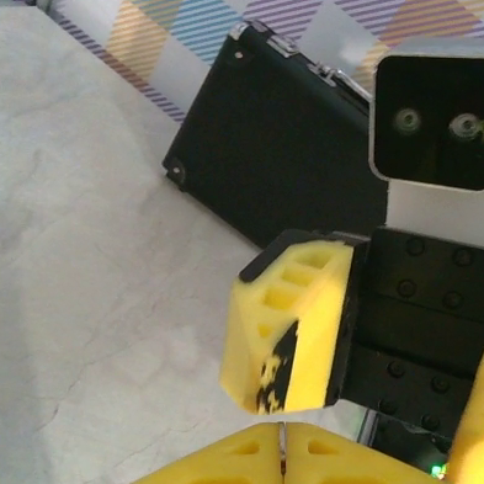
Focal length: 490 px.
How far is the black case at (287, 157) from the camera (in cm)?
56.3
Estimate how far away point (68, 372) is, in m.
0.381
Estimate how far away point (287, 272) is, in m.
0.148
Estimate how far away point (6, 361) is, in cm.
36.0
